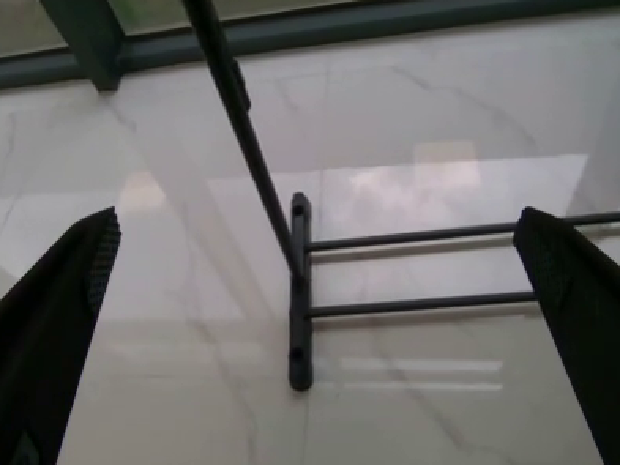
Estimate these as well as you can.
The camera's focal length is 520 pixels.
<question>Depth-wise, which is further back, the spot at pixel (396, 202) or the spot at pixel (119, 119)?</question>
<answer>The spot at pixel (119, 119) is the more distant one.</answer>
<question>Need depth of the spot at pixel (257, 270) from the camera.</question>
<answer>It's about 101.2 cm away.</answer>
<question>In terms of depth, which comes first from the camera: the spot at pixel (398, 418) or the spot at pixel (398, 107)?</question>
<answer>The nearer one is the spot at pixel (398, 418).</answer>
<question>Which sits closer to the camera, the spot at pixel (245, 454) or the spot at pixel (459, 164), in this frame?</question>
<answer>The spot at pixel (245, 454), by the look of it.</answer>
<question>Measure the straight-line distance from the spot at pixel (119, 119) to the spot at pixel (257, 270).</question>
<answer>It's about 62.7 cm.</answer>
